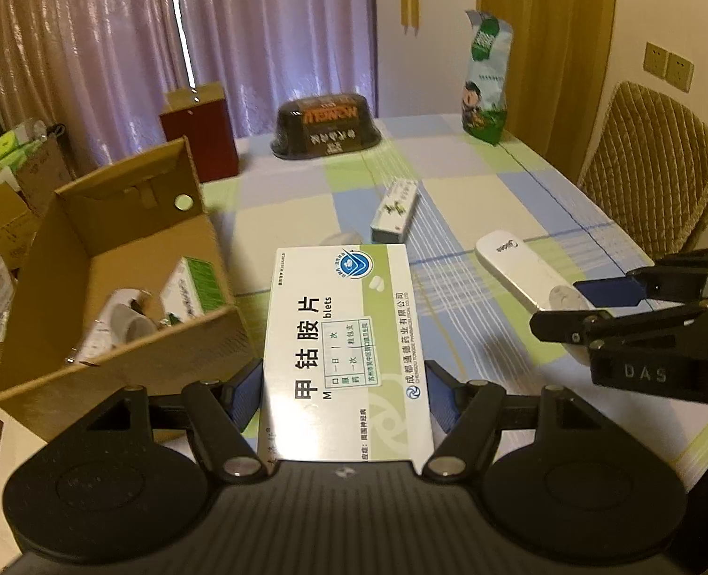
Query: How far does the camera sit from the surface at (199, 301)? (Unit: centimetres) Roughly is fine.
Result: Roughly 26 cm
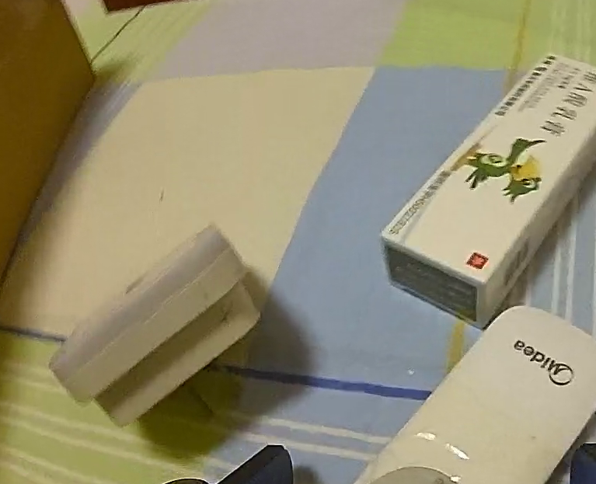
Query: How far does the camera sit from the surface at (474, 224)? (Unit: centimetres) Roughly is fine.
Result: Roughly 18 cm
